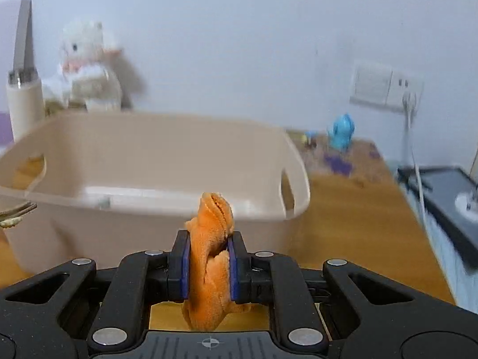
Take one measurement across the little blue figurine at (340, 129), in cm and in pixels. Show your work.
True size ~ 7.6 cm
Endpoints: (335, 149), (346, 113)
Apparent size = sqrt((346 - 335)**2 + (149 - 113)**2) = 38 px
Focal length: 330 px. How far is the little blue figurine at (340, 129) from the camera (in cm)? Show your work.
Depth = focal length * true size / apparent size = 330 * 7.6 / 38 = 66.0 cm
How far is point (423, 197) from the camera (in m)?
0.565
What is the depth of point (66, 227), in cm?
24.4
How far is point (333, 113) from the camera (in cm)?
69.8
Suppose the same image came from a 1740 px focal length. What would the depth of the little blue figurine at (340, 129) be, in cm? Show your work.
Depth = focal length * true size / apparent size = 1740 * 7.6 / 38 = 348.0 cm
